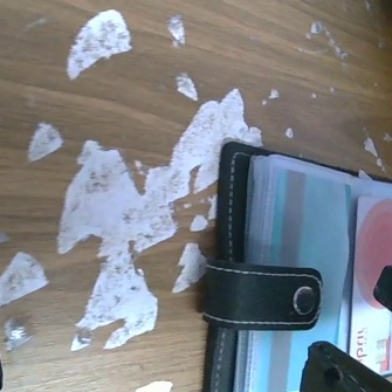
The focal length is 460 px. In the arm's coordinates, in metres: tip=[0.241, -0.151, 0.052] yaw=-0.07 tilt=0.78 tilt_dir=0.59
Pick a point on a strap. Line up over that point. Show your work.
Strap: at (264, 295)
Where the gripper would land: (54, 330)
Gap right in the image: about 0.066 m
Gap up in the image: about 0.006 m
Image right, in the arm's axes = (cos(yaw), sin(yaw)) = (cos(-0.07), sin(-0.07)) = (0.998, -0.070)
Image up, in the arm's axes = (-sin(yaw), cos(yaw)) = (0.070, 0.998)
Move = gap right * image right + gap up * image up = 0.066 * (0.998, -0.070) + 0.006 * (0.070, 0.998) = (0.066, 0.001) m
Goal = tip + move = (0.241, -0.151) + (0.066, 0.001) = (0.307, -0.150) m
Distance to move = sqrt(0.066^2 + 0.001^2) = 0.066 m
Lined up to begin with (within 0.02 m)? 0.066 >= 0.02, so no
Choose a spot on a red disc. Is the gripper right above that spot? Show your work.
Red disc: at (376, 237)
Where the gripper would land: (54, 330)
Gap right in the image: about 0.162 m
Gap up in the image: about 0.019 m
Image right, in the arm's axes = (cos(yaw), sin(yaw)) = (cos(-0.07), sin(-0.07)) = (0.998, -0.070)
Image up, in the arm's axes = (-sin(yaw), cos(yaw)) = (0.070, 0.998)
Move = gap right * image right + gap up * image up = 0.162 * (0.998, -0.070) + 0.019 * (0.070, 0.998) = (0.163, 0.008) m
Goal = tip + move = (0.241, -0.151) + (0.163, 0.008) = (0.404, -0.143) m
Distance to move = sqrt(0.163^2 + 0.008^2) = 0.163 m
Lined up (within 0.02 m)? 0.163 >= 0.02, so no
